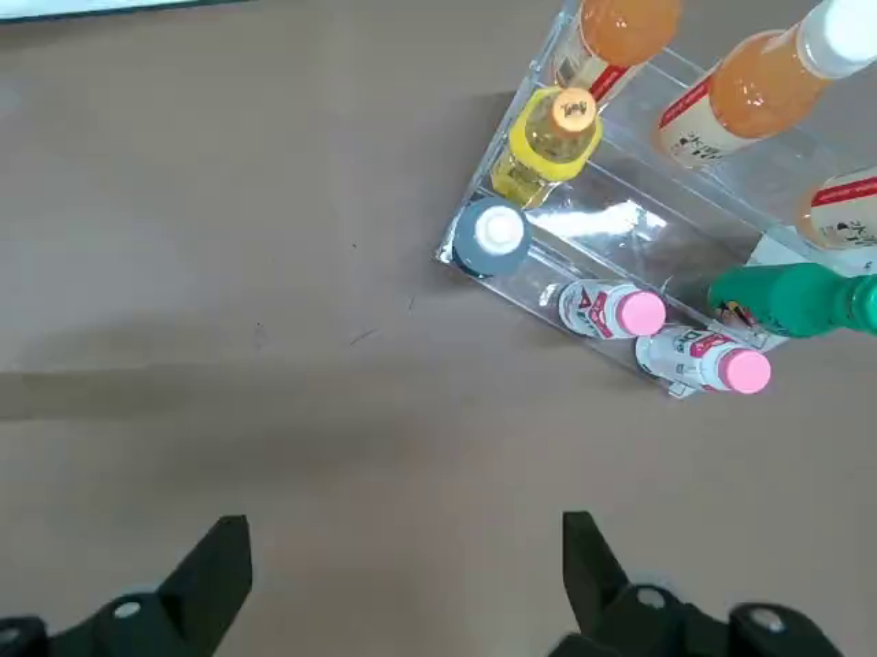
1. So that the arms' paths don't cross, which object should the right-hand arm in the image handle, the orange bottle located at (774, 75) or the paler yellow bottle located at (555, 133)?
the orange bottle
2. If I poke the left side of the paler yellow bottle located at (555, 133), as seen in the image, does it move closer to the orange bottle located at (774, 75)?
yes
